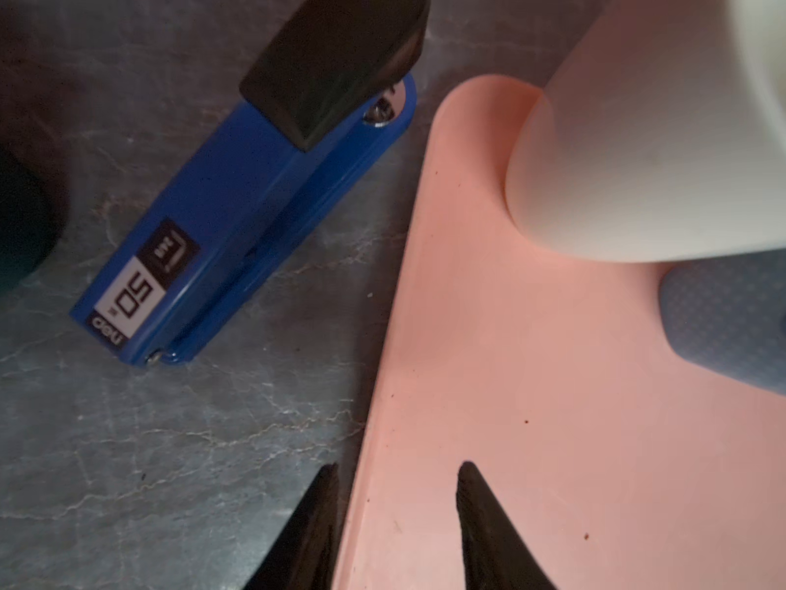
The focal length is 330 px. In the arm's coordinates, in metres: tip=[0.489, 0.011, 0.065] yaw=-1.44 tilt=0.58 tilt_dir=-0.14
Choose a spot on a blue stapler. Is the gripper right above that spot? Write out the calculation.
Blue stapler: pixel (235, 219)
Where the gripper would land: (374, 430)
Error right in the image ≈ -0.046 m
Error up in the image ≈ 0.072 m
Image right, in the arm's axes = (cos(yaw), sin(yaw)) = (cos(-1.44), sin(-1.44)) = (0.130, -0.991)
Image up, in the arm's axes = (-sin(yaw), cos(yaw)) = (0.991, 0.130)
Move = error right × image right + error up × image up = -0.046 × (0.130, -0.991) + 0.072 × (0.991, 0.130) = (0.065, 0.055) m
New position = tip + move = (0.489, 0.011) + (0.065, 0.055) = (0.554, 0.066) m
Length of the move = √(0.065² + 0.055²) = 0.085 m
Lined up (within 0.02 m)? 0.085 ≥ 0.02, so no
